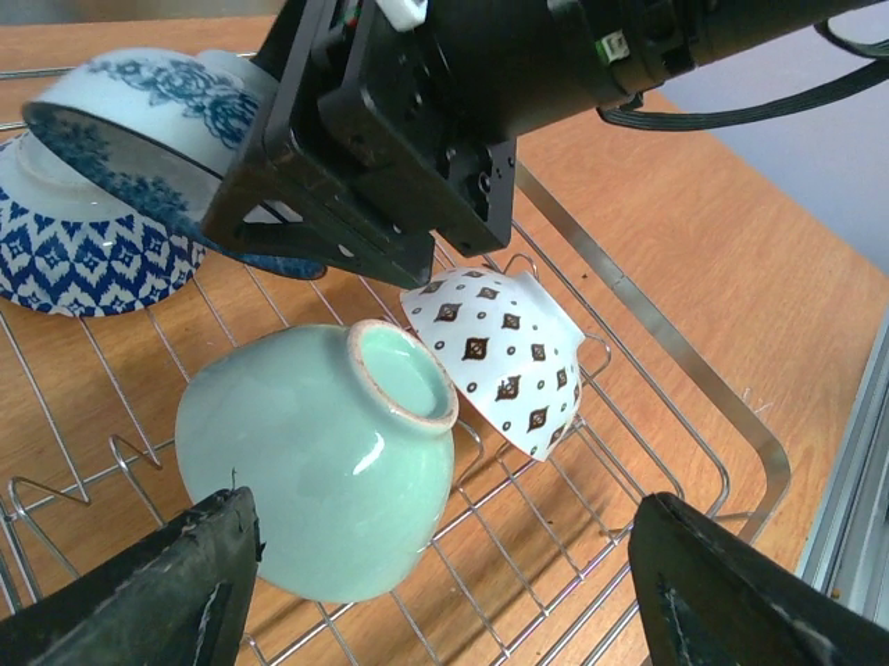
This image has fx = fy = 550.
How broad is the mint green bowl at [331, 419]? Use a full sentence. Answer: The mint green bowl at [331, 419] measures 9.7 cm across.
which is deeper the blue zigzag bowl at [81, 255] or the mint green bowl at [331, 419]
Use a full sentence. Answer: Of the blue zigzag bowl at [81, 255] and the mint green bowl at [331, 419], the one with the larger depth is the blue zigzag bowl.
What's the distance to the floral bowl at [149, 124] from the camera position? Use a full sentence. Answer: The distance from the camera to the floral bowl at [149, 124] is 16.0 cm.
